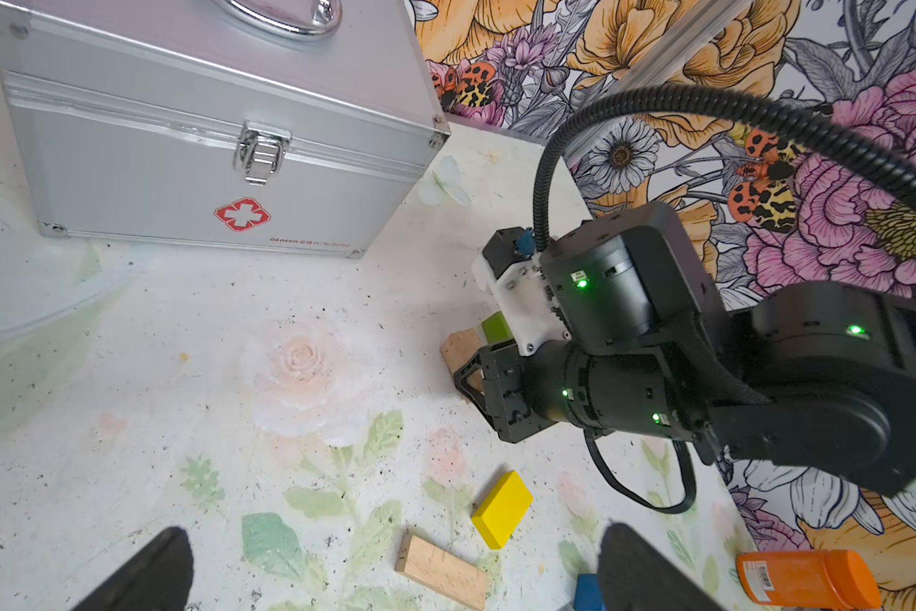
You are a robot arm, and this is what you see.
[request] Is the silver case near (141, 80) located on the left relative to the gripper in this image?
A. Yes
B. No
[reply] A
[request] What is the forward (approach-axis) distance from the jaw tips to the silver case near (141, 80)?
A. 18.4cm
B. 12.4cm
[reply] A
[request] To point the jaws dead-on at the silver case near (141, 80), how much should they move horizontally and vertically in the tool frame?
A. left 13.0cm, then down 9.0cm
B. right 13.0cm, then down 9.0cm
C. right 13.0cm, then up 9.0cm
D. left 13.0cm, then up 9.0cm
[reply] D
